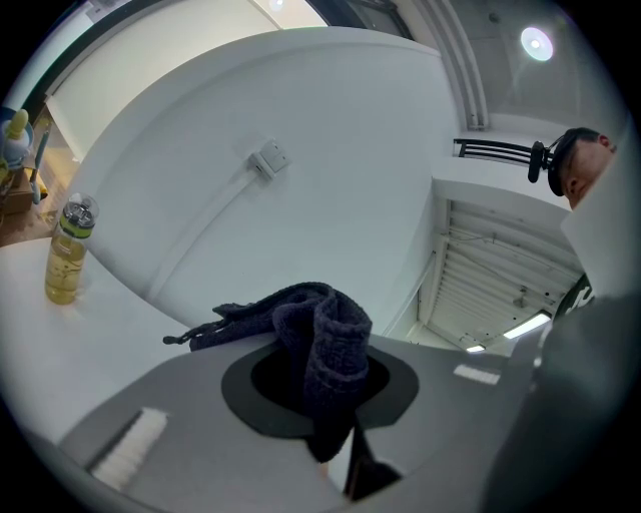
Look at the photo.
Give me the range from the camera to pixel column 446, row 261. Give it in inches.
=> 77.3 in
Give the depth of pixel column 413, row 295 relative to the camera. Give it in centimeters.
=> 164.9 cm
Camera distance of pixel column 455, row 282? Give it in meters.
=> 2.067 m
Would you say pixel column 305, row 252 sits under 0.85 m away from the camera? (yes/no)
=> yes
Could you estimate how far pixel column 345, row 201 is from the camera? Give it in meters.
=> 0.595 m
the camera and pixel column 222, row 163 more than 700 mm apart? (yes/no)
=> no
